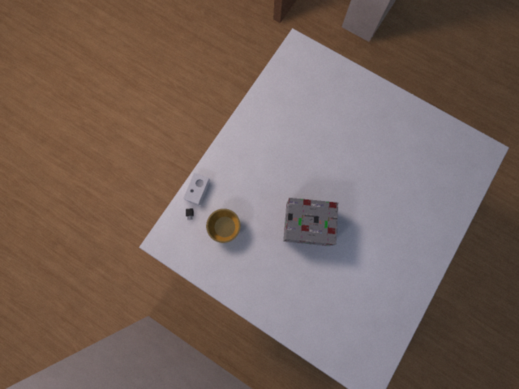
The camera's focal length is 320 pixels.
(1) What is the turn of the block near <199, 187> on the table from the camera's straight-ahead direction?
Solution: 21 degrees.
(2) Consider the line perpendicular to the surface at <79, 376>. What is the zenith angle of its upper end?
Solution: 90 degrees.
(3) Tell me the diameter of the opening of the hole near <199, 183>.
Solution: 2.2 cm.
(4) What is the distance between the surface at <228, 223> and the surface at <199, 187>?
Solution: 12.2 cm.
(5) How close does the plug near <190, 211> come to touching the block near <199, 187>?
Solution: 1.4 cm.
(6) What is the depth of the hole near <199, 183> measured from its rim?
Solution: 0.8 cm.
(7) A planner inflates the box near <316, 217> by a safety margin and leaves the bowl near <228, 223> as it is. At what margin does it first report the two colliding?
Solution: 11.2 cm.
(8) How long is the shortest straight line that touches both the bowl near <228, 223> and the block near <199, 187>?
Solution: 4.8 cm.
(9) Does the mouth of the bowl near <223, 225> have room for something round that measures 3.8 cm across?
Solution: Yes.
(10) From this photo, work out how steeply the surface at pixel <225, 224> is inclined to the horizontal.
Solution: 0 degrees.
